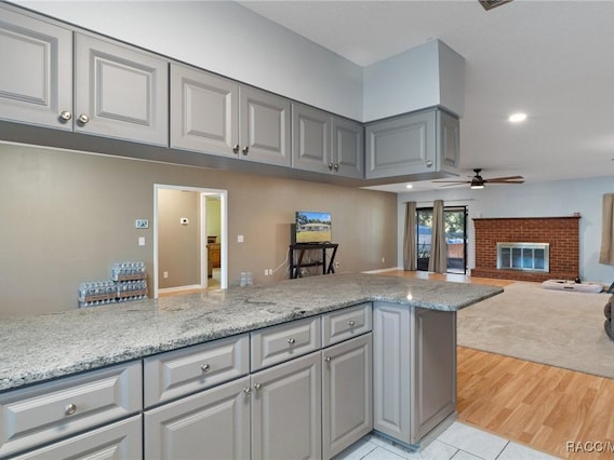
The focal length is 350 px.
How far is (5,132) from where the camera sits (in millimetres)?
1341

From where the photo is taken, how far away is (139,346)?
1174mm

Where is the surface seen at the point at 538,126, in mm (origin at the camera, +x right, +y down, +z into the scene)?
(2701, -1204, 4104)

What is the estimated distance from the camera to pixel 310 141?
2.22m

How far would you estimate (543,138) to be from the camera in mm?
4628

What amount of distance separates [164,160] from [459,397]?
9.02 ft

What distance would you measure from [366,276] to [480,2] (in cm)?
198

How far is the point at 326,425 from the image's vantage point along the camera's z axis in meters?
1.83

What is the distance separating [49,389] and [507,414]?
9.19 feet

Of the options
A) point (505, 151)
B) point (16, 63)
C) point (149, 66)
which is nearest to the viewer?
point (16, 63)

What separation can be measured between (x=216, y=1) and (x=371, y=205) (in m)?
8.27

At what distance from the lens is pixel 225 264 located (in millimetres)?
6110

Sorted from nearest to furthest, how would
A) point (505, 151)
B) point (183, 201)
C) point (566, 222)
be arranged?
point (505, 151) → point (183, 201) → point (566, 222)

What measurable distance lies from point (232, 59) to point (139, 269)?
13.3 feet

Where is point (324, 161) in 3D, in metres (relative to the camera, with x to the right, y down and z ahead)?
(0.12, -0.45, 2.30)

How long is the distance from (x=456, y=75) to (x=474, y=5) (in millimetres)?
523

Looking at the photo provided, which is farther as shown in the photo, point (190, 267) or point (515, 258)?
point (515, 258)

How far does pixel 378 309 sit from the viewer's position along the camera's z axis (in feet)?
6.90

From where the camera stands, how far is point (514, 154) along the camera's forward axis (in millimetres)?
5533

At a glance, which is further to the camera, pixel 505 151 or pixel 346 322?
pixel 505 151

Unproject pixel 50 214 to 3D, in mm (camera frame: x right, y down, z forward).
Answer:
(-3318, -202, 4421)

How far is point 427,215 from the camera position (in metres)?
10.6

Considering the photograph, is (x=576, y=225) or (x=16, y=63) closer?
(x=16, y=63)
